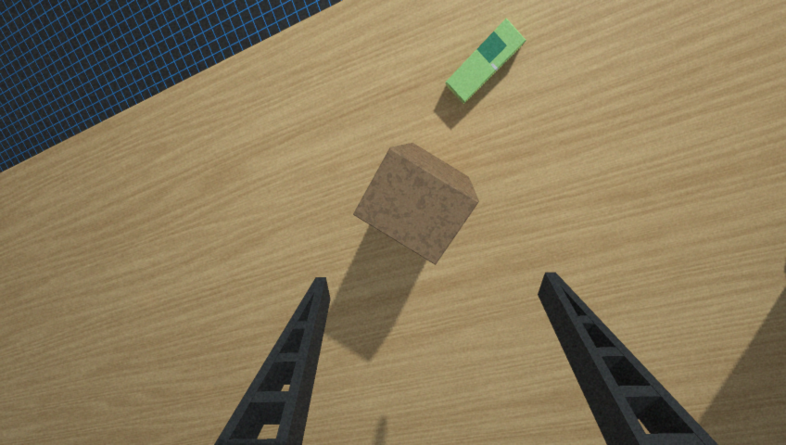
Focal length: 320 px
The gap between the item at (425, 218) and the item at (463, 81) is 46 mm.
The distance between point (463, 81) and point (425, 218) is 125 mm.
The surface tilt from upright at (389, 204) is 90 degrees.
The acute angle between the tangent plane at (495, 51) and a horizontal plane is 0 degrees.
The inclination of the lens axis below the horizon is 72 degrees.
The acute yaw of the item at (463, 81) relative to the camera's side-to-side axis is 45 degrees.
